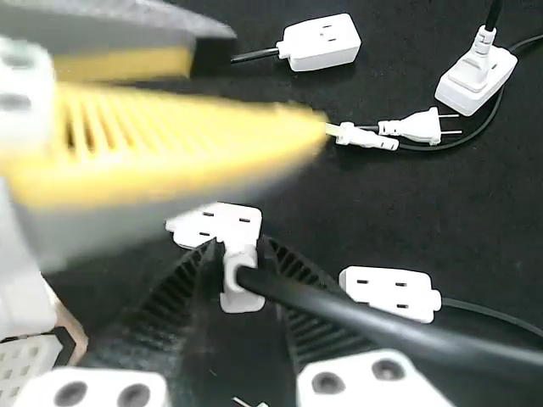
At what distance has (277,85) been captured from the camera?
27.8 cm

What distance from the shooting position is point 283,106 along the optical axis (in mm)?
273

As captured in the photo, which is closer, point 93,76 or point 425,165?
point 93,76

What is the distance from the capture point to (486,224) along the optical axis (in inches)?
9.61

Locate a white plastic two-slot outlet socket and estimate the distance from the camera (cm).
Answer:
(216, 225), 22.8 cm

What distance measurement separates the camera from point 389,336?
8.3 cm

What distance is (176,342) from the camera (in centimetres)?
8.7

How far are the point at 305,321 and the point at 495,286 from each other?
0.189 m

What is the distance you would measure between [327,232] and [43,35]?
0.186m

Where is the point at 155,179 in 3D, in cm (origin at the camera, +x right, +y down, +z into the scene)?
(-1.9, -0.3, 6.5)

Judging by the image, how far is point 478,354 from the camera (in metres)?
0.078

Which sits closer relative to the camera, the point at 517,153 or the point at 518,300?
the point at 518,300

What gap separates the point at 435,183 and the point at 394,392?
20.5cm

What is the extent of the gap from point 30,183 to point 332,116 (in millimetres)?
234

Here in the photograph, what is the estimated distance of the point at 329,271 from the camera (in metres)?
0.235

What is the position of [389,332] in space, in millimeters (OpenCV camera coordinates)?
(27, 29, 83)

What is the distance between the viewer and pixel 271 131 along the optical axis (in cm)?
8.4

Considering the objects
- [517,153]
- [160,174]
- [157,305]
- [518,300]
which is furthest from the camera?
[517,153]

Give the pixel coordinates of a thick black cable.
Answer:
[356,318]
